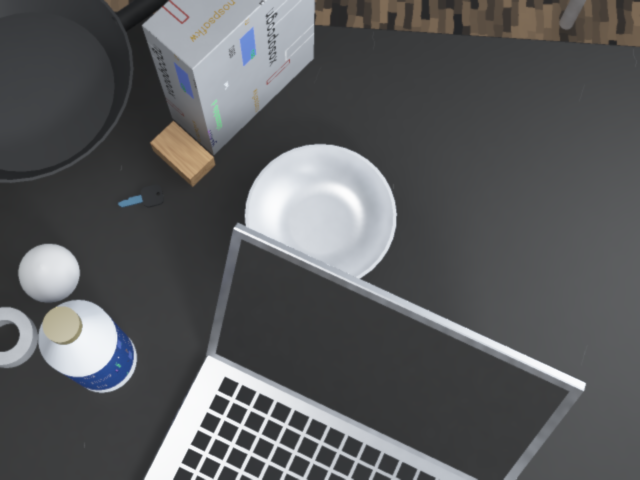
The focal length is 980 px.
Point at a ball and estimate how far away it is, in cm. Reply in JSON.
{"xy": [49, 273], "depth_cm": 93.8}
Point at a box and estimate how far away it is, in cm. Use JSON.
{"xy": [227, 59], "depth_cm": 88.3}
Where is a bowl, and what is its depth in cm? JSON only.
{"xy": [325, 207], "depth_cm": 101.6}
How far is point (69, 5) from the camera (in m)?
1.060
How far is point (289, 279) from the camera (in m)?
0.836
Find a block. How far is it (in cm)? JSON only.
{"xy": [183, 153], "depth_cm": 101.0}
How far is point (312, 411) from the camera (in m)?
0.949
